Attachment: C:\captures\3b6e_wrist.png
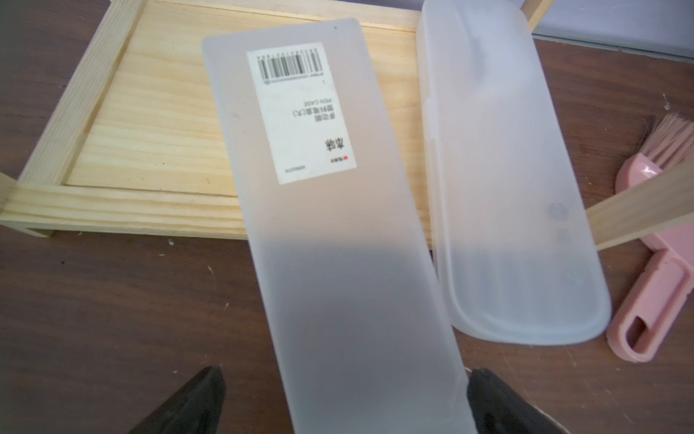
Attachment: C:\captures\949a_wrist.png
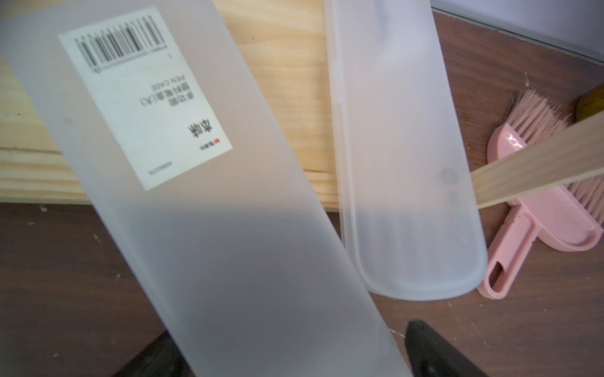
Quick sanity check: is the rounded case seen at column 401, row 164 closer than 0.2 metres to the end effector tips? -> yes
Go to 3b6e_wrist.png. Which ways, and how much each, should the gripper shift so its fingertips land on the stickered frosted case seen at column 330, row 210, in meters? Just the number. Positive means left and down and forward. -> (+0.007, -0.048, +0.034)
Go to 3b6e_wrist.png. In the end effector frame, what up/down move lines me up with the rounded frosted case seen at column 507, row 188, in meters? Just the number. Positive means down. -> -0.049
